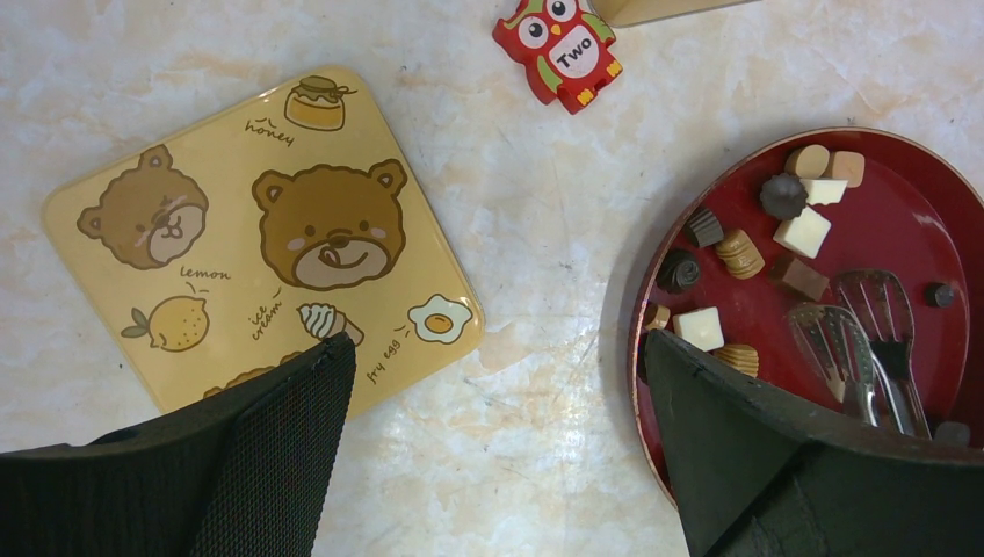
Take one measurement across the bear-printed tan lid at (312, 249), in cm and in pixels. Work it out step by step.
Real span ≈ 18.0 cm
Edges: (121, 346), (422, 194)
Span in pixels = sqrt((422 - 121)^2 + (346 - 194)^2) = 337 px
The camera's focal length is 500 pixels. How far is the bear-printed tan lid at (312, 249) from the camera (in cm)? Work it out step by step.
Distance = focal length * real span / span in pixels = 500 * 18.0 / 337 = 26.7 cm
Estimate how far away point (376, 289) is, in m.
0.288
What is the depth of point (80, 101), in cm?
26.2
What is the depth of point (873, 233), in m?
0.360
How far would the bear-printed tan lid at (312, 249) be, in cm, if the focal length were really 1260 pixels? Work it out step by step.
Distance = focal length * real span / span in pixels = 1260 * 18.0 / 337 = 67.3 cm
